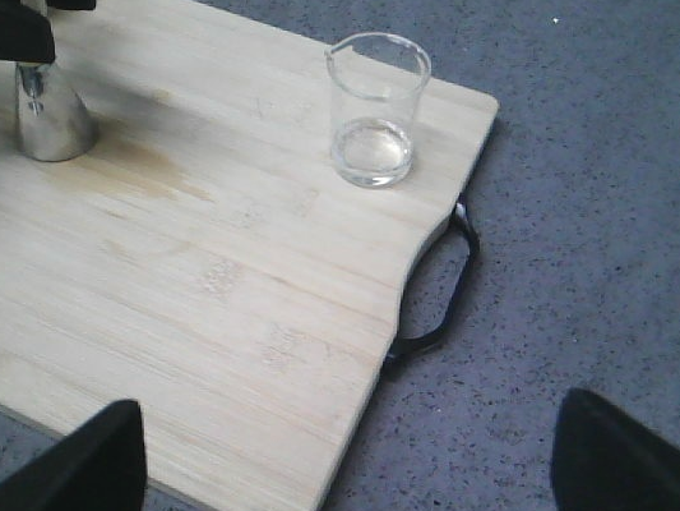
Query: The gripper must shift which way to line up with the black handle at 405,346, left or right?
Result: right
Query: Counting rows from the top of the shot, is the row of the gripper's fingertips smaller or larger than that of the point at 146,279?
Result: larger
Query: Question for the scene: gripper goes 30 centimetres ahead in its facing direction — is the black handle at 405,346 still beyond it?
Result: nope
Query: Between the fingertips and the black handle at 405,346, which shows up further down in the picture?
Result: the fingertips
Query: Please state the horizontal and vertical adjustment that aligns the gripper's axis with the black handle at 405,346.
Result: right: 2.3 centimetres and down: 5.9 centimetres
